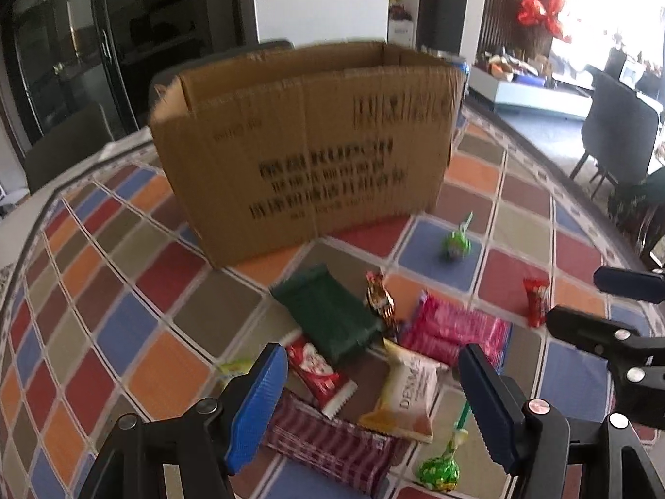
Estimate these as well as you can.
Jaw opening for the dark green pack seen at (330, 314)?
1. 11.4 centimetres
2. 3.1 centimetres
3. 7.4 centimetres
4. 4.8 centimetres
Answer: 4
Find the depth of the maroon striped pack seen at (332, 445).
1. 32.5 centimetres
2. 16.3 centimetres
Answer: 2
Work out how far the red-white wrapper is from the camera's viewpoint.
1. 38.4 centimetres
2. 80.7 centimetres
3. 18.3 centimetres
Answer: 3
